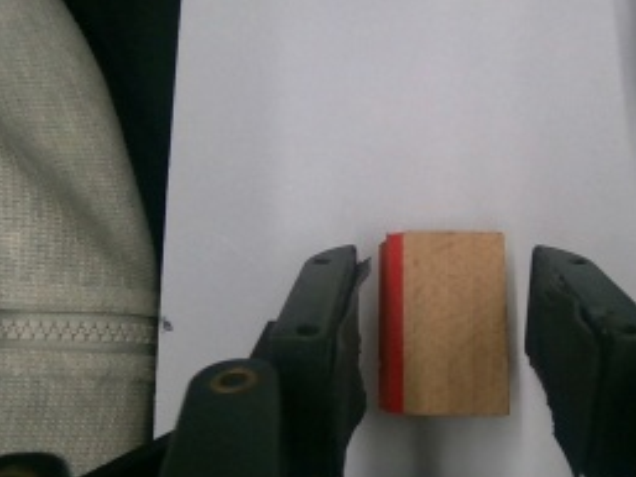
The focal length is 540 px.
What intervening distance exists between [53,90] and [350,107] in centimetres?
12.3

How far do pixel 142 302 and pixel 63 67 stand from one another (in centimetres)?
9.2

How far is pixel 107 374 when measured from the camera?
168mm

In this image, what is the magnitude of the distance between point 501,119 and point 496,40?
0.80 inches

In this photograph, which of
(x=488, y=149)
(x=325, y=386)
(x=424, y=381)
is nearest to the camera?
(x=325, y=386)

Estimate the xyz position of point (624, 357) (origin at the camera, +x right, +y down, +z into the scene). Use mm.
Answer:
(39, 15, 63)

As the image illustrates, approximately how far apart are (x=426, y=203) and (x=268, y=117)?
0.142 ft

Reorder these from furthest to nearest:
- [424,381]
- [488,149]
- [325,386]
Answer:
1. [488,149]
2. [424,381]
3. [325,386]

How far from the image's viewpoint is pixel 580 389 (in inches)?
2.77

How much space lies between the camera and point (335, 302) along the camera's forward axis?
0.256 feet

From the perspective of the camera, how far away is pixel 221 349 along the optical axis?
124 millimetres

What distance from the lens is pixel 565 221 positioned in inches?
4.56

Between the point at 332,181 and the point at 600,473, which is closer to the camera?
the point at 600,473

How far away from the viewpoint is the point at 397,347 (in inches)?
4.01

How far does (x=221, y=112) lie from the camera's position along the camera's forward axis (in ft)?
0.442

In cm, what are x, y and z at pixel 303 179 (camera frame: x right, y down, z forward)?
(-0.3, -1.4, 12.8)

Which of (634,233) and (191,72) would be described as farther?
(191,72)

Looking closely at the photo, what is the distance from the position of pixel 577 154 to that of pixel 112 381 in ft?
0.473

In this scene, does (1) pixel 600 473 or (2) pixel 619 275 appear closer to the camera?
(1) pixel 600 473

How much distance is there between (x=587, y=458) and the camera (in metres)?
0.070

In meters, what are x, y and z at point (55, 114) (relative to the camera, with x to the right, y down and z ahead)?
(-0.087, -0.042, 0.197)

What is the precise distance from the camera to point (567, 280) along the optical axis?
0.079 m

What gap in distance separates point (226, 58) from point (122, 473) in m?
0.102
